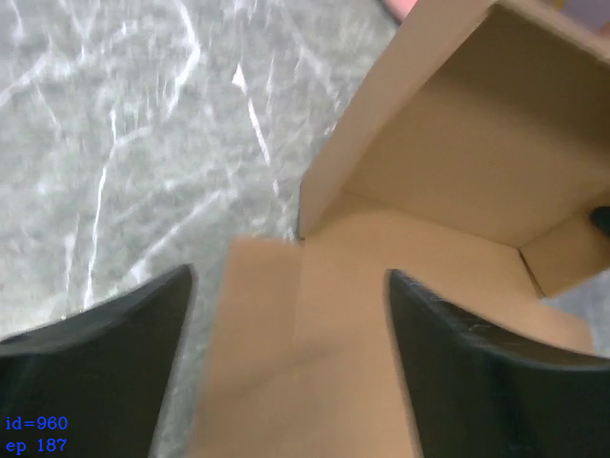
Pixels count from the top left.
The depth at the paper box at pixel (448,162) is 28.4 cm.
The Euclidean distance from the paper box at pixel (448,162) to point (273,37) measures 21.1 cm.
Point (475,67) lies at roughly 21.7 cm from the camera.
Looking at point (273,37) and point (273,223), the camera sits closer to point (273,223).
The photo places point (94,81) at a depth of 26.7 cm.
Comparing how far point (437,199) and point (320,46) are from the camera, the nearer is point (437,199).
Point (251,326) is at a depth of 24.8 cm.
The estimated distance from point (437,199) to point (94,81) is 28.3 cm.
